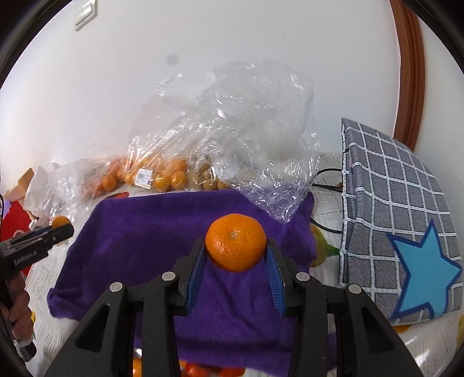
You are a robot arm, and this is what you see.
To fit around the soft-skinned mandarin at <235, 242>, the fingers should spread 3.9 cm.
